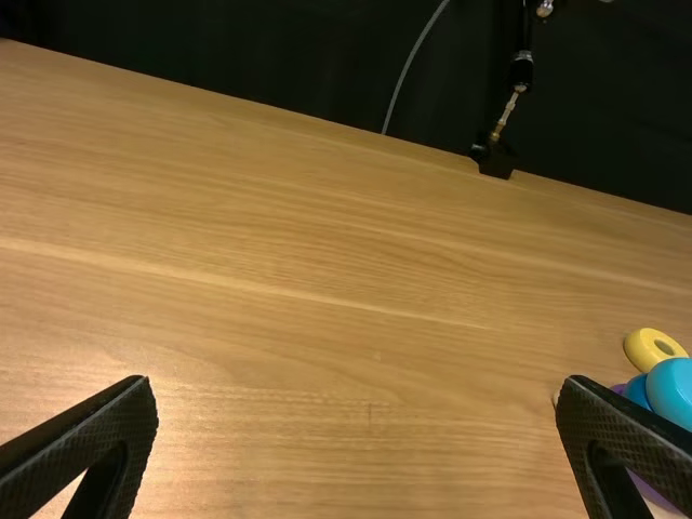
How far apart are point (x=566, y=188) and point (x=187, y=397) in real space, point to point?
607 mm
Say the depth of point (x=200, y=164).
412 mm
Range to point (x=34, y=181)?
330 mm
point (x=381, y=198) vs point (x=93, y=304), which is further away
point (x=381, y=198)
